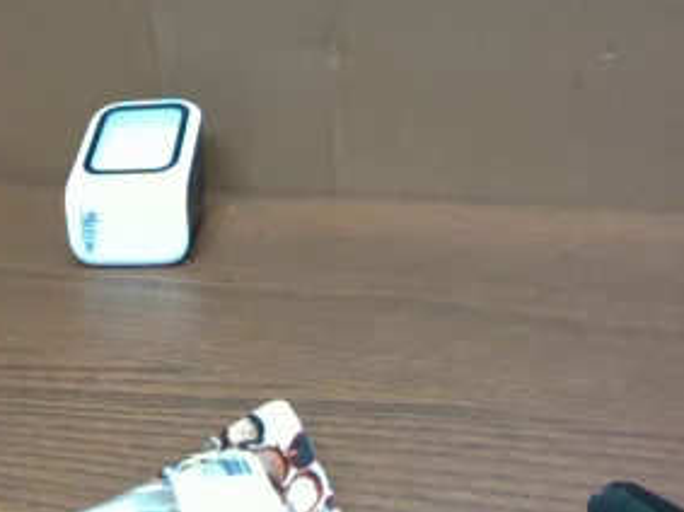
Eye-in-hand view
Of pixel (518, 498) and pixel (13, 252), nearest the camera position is pixel (518, 498).
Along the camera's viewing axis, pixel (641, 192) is 603 millimeters out.
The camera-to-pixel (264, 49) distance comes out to 615 millimeters.
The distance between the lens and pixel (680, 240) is 564 millimeters.
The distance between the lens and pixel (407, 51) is 592 millimeters.
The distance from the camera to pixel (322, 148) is 643 millimeters.
